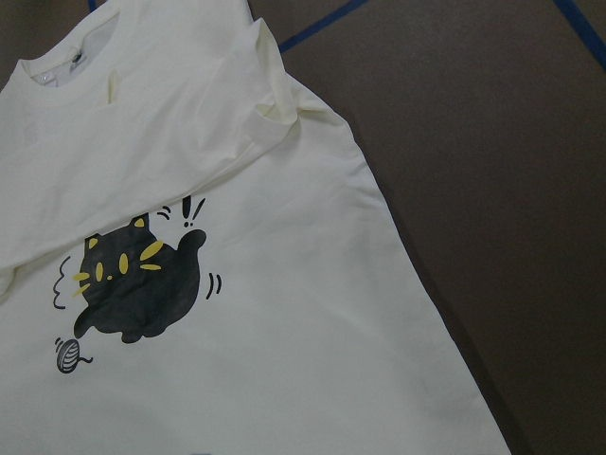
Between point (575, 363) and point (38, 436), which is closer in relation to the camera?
point (575, 363)

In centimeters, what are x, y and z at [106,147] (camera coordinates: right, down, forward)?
(-20.4, -8.1, 45.1)

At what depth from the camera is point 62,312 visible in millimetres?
429

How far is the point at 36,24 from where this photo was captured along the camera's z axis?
1.842ft

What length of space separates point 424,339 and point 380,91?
194 millimetres

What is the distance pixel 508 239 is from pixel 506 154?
0.06m

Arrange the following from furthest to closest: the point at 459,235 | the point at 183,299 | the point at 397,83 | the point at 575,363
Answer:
the point at 183,299 > the point at 397,83 > the point at 459,235 > the point at 575,363

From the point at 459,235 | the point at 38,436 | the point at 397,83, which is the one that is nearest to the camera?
the point at 459,235

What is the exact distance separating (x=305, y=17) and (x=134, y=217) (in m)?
0.24

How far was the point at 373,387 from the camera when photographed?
30.0 cm

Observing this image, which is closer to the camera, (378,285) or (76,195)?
(378,285)

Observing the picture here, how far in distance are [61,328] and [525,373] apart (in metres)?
0.40

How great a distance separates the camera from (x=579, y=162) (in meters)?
0.28

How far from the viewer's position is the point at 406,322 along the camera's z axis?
0.983 ft

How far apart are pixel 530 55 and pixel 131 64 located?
386mm

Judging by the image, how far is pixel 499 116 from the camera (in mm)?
311

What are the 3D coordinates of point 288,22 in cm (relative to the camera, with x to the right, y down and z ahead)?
(-1.5, -18.9, 40.6)

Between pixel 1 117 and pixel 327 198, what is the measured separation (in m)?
0.46

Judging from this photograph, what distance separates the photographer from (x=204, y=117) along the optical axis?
40.3cm

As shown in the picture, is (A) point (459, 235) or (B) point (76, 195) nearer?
(A) point (459, 235)

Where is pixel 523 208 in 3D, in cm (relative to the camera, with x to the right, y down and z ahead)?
(14.6, -1.2, 29.1)

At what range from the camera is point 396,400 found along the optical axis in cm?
29.2

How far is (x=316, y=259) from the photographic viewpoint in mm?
337
